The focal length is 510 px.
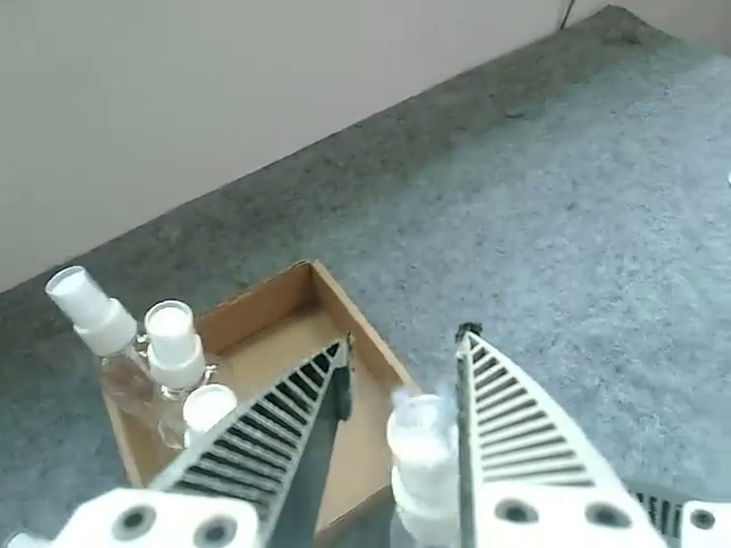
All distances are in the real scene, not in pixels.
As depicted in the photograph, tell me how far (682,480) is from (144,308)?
37.2 cm

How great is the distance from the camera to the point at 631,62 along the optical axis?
0.55 metres

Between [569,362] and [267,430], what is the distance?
0.924ft

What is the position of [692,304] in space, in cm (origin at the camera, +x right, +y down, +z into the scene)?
(22.3, 2.1, 35.4)

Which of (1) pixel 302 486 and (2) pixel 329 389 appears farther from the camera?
(2) pixel 329 389

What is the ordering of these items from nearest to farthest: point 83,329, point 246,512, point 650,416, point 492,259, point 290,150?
point 246,512 → point 83,329 → point 650,416 → point 492,259 → point 290,150

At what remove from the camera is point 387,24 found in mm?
485

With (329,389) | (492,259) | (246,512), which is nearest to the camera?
(246,512)

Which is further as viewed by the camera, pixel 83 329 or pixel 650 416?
pixel 650 416

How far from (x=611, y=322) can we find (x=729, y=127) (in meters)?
0.26

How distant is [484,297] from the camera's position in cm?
37.4

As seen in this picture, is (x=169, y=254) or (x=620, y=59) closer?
(x=169, y=254)

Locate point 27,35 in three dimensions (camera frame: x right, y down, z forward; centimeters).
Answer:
(-21.7, -15.3, 33.1)

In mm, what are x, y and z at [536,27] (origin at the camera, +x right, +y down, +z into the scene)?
(199, -287, 604)

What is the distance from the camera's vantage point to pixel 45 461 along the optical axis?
0.32 m

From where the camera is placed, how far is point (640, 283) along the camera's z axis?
369mm

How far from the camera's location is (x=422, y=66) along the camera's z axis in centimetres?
53.8

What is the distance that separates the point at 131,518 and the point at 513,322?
31.5cm

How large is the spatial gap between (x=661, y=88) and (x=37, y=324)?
60.4 cm

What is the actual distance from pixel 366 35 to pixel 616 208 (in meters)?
0.27

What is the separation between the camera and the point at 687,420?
0.30 metres

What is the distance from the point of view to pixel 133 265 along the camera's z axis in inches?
16.82

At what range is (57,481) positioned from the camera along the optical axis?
0.31m
